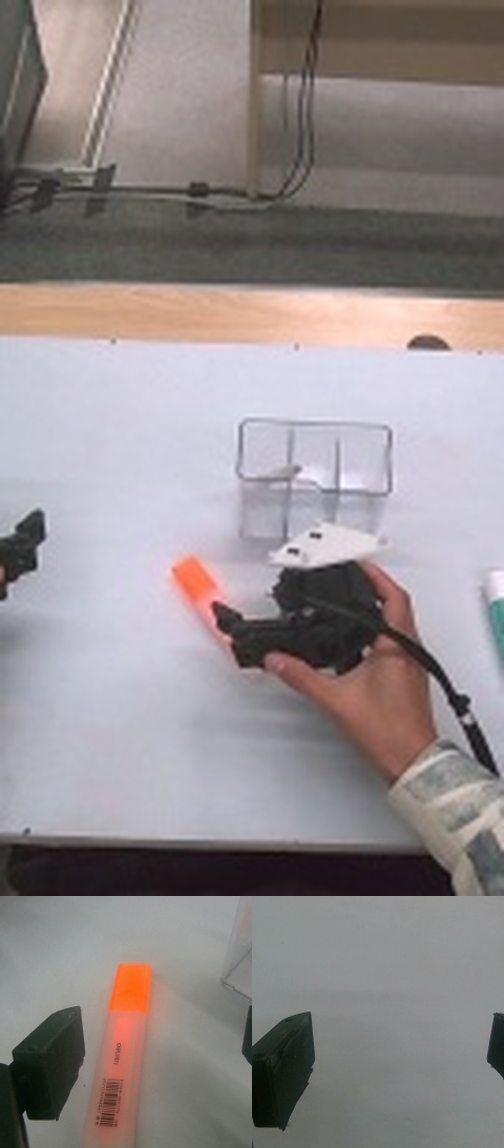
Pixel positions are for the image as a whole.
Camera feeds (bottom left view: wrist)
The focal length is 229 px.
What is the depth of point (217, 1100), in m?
0.122
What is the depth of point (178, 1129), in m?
0.117
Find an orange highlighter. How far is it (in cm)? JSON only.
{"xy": [123, 1059], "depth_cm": 12.3}
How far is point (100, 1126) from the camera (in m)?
0.107
